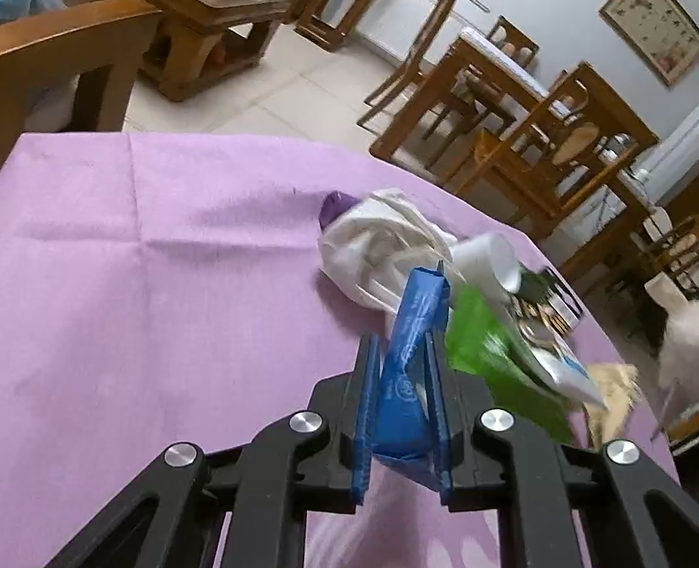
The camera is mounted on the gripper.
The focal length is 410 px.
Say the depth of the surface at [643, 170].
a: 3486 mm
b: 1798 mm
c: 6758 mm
b
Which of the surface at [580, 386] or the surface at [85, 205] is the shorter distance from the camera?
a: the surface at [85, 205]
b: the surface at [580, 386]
a
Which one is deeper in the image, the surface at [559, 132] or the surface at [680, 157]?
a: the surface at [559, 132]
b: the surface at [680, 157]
b
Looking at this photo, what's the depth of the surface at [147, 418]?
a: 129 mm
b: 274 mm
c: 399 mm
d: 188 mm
a
